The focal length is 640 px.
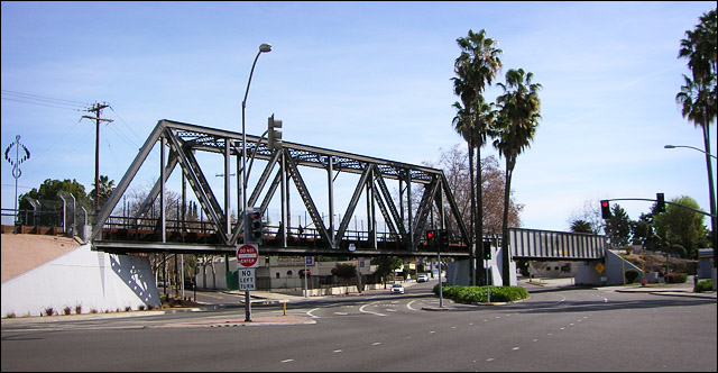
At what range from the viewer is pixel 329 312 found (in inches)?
1355

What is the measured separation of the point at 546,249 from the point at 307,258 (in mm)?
25399

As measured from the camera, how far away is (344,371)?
41.6 feet

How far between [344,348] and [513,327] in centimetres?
783

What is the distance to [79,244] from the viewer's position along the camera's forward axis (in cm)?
3281

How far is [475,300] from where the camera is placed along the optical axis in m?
41.1

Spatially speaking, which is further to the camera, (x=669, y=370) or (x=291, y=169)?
(x=291, y=169)

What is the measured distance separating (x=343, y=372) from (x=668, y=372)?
6.05 m

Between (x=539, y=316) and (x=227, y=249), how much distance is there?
20815mm

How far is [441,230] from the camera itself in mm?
44125

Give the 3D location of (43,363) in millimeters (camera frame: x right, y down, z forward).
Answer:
(-5512, 3084, 11141)

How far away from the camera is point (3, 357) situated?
10047 mm

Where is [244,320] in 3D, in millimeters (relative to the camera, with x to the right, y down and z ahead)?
(-4580, 5339, 25422)

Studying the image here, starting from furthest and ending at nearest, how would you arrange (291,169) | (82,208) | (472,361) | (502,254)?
1. (502,254)
2. (291,169)
3. (82,208)
4. (472,361)

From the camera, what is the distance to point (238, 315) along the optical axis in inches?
1241

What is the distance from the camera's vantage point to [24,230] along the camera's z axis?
92.3ft

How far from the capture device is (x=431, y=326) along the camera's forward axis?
76.0 ft

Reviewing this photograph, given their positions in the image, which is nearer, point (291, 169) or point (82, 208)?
point (82, 208)

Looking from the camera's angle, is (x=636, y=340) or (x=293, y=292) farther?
(x=293, y=292)

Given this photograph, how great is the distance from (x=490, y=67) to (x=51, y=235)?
36.0 metres

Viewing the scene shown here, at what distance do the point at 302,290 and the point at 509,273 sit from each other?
91.1 feet

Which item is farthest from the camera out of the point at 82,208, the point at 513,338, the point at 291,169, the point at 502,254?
the point at 502,254

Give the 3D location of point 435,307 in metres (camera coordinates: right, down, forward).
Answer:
(4.43, 6.95, 36.78)
